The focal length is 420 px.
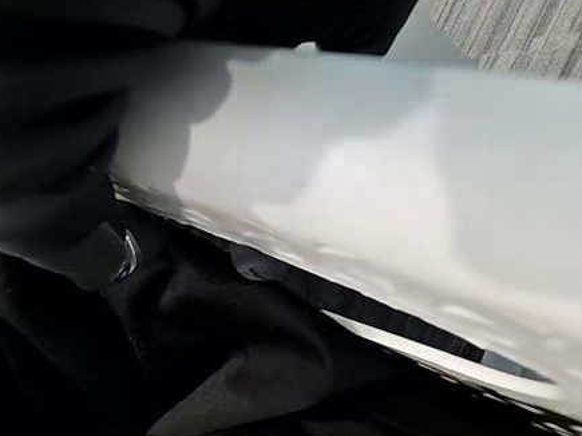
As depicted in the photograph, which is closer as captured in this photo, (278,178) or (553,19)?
(278,178)

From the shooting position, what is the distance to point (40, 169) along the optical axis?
0.065m

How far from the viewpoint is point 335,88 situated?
6.6 cm

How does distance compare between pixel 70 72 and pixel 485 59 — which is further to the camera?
pixel 485 59

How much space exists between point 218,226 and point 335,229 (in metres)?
0.028

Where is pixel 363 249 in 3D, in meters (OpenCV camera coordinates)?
(0.011, 0.005, 0.069)

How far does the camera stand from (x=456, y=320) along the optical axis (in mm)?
72

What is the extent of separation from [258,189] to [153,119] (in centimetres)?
2.5

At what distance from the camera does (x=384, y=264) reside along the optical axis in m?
0.069

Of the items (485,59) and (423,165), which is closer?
(423,165)

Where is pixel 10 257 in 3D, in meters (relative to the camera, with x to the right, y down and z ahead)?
(-0.075, 0.010, 0.102)

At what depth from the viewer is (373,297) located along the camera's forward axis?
8.2cm

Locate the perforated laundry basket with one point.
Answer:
(450, 185)

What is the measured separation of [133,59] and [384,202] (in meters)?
0.044

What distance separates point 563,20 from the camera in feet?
2.734

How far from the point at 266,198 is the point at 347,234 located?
1.5 centimetres

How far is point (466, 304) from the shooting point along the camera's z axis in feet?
0.215

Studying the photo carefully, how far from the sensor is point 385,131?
6.3cm
